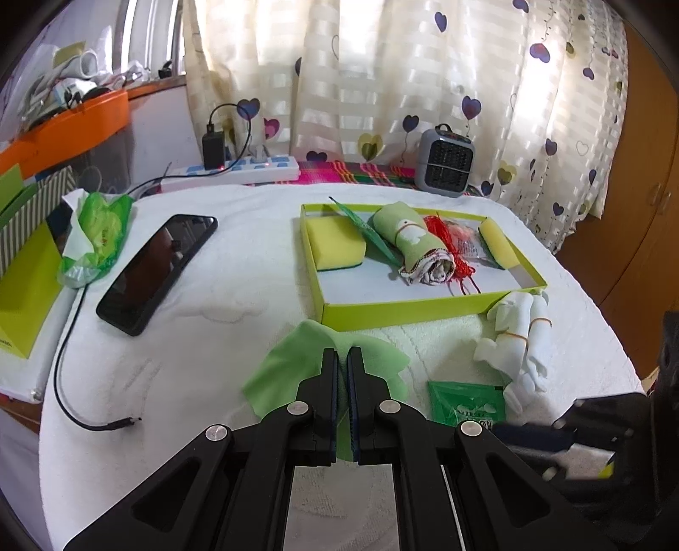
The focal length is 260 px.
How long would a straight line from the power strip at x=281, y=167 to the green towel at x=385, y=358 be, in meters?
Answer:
0.401 m
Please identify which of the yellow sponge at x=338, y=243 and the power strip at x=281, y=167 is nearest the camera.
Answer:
the yellow sponge
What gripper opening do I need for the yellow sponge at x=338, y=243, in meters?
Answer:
0.050 m
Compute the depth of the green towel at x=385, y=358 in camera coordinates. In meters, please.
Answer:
0.125 m
